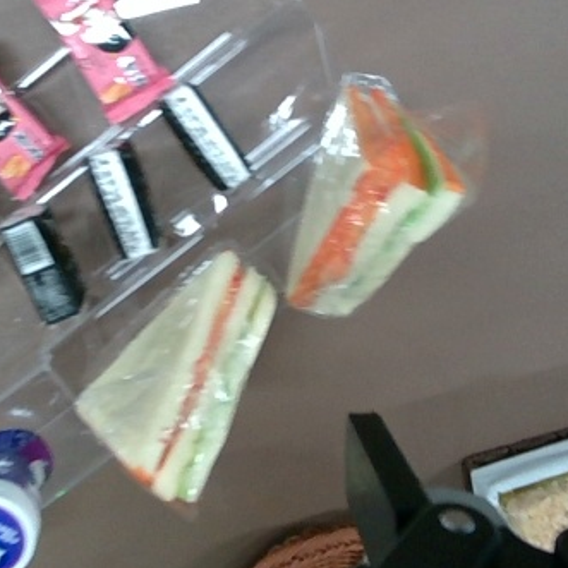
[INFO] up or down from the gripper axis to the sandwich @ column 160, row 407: down
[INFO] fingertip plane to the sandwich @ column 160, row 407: 18cm
